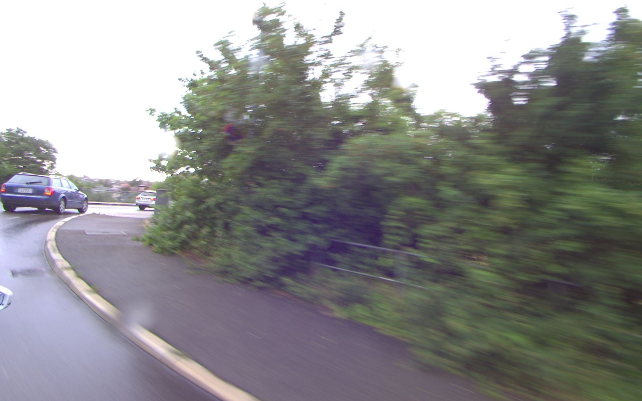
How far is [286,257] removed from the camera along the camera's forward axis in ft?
18.2

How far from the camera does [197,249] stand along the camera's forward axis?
7.03m

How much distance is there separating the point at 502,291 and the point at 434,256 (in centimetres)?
96

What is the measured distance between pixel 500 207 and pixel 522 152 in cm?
75

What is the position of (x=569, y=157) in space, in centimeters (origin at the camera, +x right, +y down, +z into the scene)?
(308, -62, 411)

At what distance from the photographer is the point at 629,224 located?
3343mm

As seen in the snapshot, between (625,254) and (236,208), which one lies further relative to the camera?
(236,208)

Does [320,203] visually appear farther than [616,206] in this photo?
Yes

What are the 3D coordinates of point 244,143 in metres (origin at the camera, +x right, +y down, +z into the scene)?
(-1.44, -1.17, 6.06)

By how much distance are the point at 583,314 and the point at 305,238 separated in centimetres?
391

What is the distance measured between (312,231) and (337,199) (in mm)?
674

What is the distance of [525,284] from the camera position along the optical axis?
4009 mm

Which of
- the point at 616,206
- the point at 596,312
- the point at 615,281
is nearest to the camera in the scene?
the point at 616,206

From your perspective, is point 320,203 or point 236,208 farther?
point 236,208

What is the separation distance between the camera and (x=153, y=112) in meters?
7.73

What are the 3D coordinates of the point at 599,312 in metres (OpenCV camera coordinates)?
(2.94, 1.05, 3.50)

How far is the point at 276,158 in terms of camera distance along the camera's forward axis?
5720mm

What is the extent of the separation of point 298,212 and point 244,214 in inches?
55.7

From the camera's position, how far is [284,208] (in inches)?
221

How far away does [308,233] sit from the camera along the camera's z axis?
5.60 metres

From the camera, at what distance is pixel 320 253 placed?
5.70m

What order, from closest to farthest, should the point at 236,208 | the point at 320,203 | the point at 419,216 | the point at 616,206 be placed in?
the point at 616,206
the point at 419,216
the point at 320,203
the point at 236,208

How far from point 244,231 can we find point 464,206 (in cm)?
388
